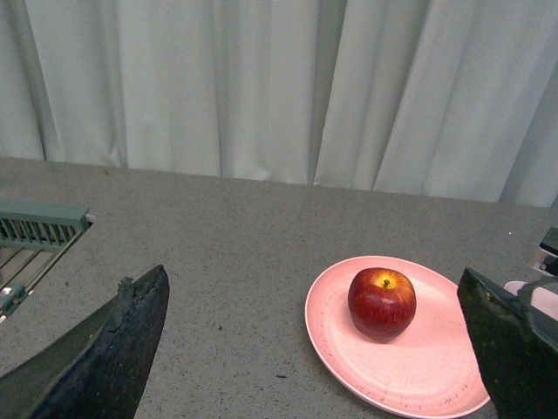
Operator: Depth-wise, which is further back, the greenish slatted rack or the apple?
Robot: greenish slatted rack
Operator: the apple, width
(in centimetres) Just the number.
Robot: 7.5
Operator: Say the depth of the plate at (423, 374). (in centimetres) Just the number.
Robot: 38.2
